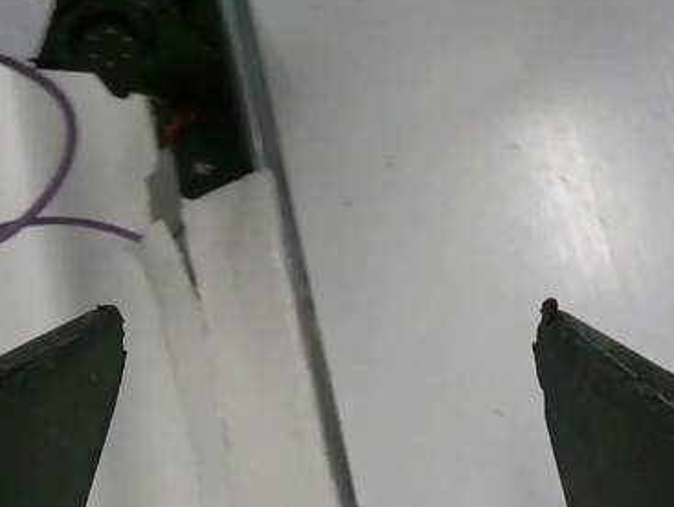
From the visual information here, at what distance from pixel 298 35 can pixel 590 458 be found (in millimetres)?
442

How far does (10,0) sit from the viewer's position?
1.345 ft

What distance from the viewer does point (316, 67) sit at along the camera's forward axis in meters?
0.498

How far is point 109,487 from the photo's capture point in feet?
2.019

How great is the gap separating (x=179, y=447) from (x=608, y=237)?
36.4 cm

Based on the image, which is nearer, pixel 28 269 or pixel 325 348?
pixel 325 348

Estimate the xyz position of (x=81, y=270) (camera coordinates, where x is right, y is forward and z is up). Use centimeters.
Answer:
(-23.1, 65.7, -1.6)

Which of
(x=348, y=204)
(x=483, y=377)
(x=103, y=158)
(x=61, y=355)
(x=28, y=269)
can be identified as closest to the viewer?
(x=61, y=355)

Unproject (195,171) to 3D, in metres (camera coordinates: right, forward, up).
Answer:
(-0.107, 0.549, 0.062)

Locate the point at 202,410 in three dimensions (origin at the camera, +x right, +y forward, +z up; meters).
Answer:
(-0.100, 0.545, -0.117)

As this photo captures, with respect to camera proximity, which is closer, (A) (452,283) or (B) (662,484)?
(B) (662,484)

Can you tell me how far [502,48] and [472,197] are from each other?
0.288ft

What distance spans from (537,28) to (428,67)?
71 mm

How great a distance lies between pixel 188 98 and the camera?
0.543m

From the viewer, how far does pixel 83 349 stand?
0.131 m

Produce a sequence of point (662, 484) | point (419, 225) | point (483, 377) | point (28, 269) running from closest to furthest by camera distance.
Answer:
point (662, 484)
point (483, 377)
point (419, 225)
point (28, 269)

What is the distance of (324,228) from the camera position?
0.486 metres

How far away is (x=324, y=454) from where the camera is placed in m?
0.470

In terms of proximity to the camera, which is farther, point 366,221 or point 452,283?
point 366,221

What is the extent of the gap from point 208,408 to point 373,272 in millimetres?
178

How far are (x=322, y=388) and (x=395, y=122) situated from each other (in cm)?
18.0

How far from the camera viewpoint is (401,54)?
45.5cm

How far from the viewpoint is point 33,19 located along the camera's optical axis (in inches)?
16.66
